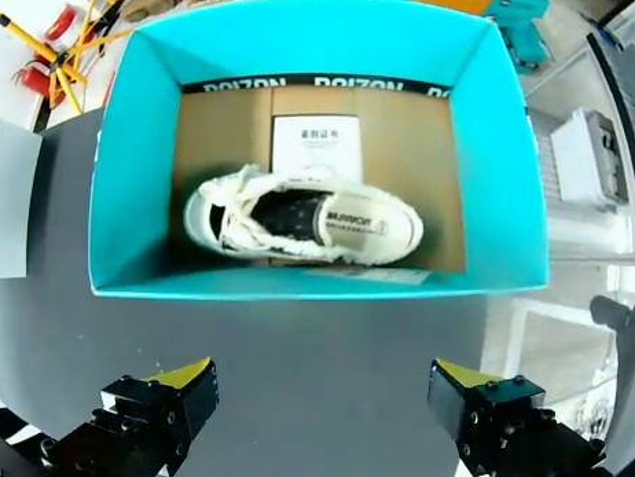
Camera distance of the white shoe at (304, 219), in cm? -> 27.1 centimeters.
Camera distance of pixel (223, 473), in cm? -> 32.6 centimeters.
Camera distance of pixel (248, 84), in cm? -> 35.1 centimeters.
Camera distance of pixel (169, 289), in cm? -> 20.9 centimeters.
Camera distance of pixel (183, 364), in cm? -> 34.1 centimeters.
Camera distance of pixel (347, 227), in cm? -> 30.7 centimeters.
